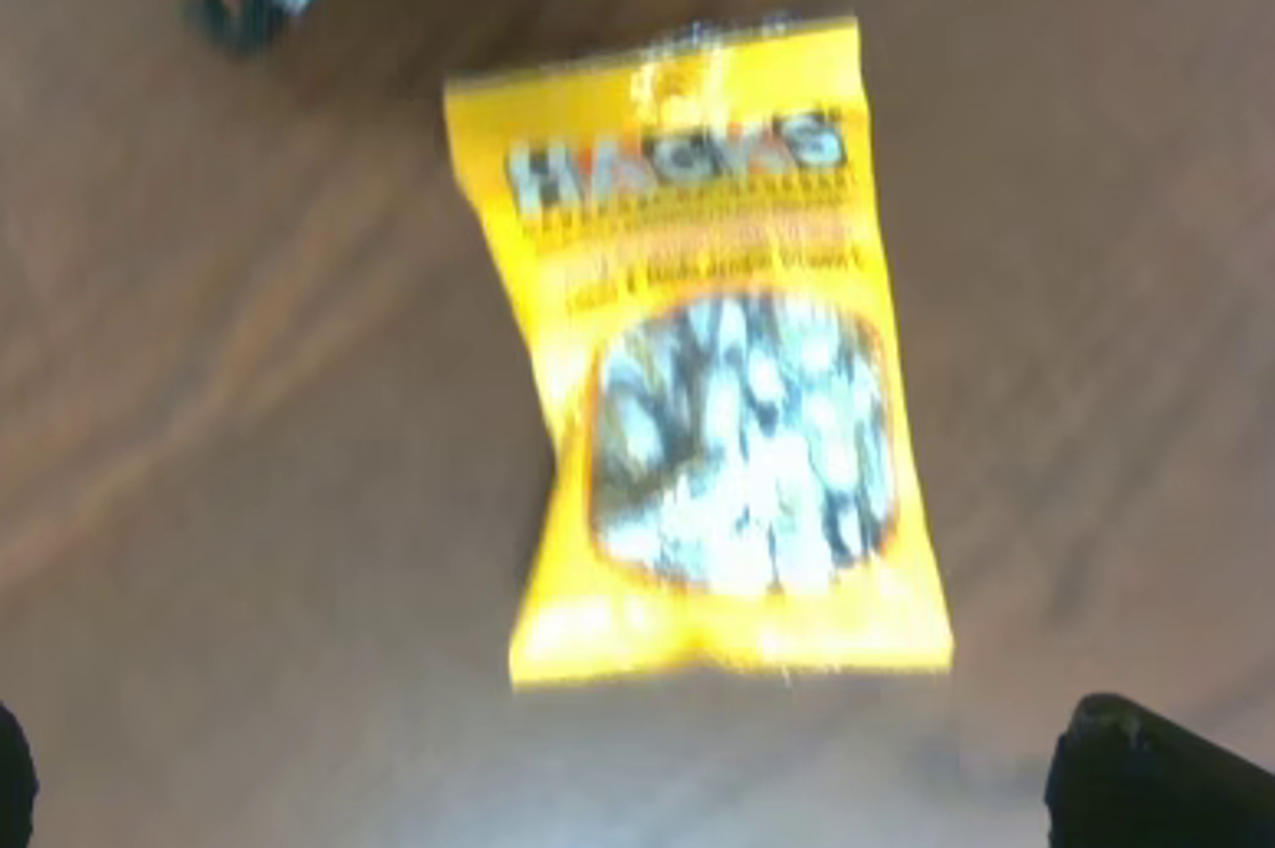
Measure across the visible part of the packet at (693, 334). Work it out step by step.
True size ≈ 16.1 cm
Opposite edges: (661, 48), (732, 665)
Apparent size = √((732 − 661)² + (665 − 48)²) = 621 px
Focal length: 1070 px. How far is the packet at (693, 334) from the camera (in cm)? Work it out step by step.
Depth = focal length × true size ÷ apparent size = 1070 × 16.1 ÷ 621 = 27.7 cm
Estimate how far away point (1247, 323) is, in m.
0.28
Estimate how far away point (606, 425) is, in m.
0.27
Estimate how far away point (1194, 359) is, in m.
0.28
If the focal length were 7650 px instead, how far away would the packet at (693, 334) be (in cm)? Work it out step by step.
Depth = focal length × true size ÷ apparent size = 7650 × 16.1 ÷ 621 = 198.3 cm
